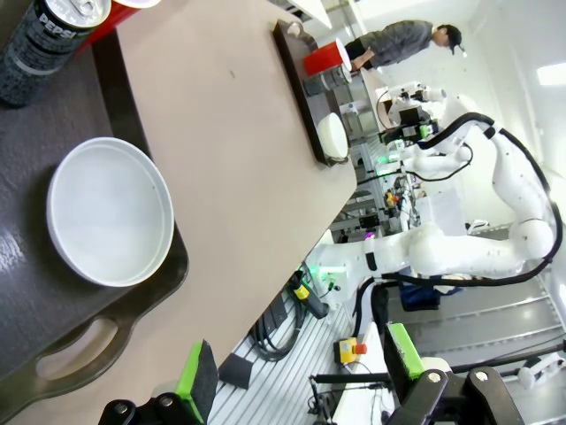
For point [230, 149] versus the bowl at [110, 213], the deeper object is point [230, 149].
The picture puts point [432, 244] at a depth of 81 cm.
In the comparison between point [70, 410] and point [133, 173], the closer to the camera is point [70, 410].
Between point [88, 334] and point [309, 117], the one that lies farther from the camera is point [309, 117].
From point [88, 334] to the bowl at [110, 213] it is 11 cm.
